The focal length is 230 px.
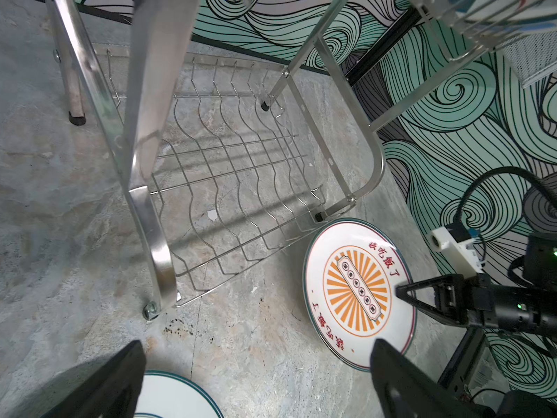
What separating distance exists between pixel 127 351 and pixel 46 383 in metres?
0.192

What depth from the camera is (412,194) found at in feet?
2.400

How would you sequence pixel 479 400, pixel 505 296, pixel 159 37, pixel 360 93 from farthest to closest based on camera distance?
pixel 360 93, pixel 479 400, pixel 505 296, pixel 159 37

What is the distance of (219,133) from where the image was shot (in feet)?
1.236

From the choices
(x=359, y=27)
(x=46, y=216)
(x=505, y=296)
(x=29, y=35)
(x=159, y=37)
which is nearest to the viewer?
(x=159, y=37)

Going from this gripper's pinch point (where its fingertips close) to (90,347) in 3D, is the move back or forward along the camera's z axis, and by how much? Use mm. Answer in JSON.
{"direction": "forward", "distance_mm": 106}

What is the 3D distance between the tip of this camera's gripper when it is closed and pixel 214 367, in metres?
0.207

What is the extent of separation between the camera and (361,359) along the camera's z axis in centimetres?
33.7

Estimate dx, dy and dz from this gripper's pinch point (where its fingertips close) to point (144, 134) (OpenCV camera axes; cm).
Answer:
(-4.8, -8.3, 0.4)

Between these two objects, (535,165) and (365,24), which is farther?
(365,24)

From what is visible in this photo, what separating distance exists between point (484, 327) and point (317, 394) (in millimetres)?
230

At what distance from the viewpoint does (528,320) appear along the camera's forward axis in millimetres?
323

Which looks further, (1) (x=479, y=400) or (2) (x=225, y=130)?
(1) (x=479, y=400)

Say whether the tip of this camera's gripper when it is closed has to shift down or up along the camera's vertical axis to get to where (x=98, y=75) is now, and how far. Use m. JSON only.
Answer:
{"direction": "up", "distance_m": 0.132}

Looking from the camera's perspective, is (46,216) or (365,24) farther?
(365,24)

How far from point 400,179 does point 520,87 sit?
29.2 cm

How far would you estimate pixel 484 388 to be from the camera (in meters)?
0.551

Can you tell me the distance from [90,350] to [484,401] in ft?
2.424

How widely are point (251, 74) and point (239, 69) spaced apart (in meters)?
0.029

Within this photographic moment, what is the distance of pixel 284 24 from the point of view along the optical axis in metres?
0.534

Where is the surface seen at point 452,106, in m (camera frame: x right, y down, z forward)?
(0.433, -0.240, 0.638)

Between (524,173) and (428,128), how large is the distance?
22.0 centimetres

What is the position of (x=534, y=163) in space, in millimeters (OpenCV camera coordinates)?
(542, -89, 554)

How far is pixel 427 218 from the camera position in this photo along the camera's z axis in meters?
0.713

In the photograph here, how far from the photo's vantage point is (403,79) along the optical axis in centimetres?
70.6

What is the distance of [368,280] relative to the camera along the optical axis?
15.99 inches

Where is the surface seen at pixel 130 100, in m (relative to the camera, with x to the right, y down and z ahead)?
(-0.056, -0.039, 0.085)
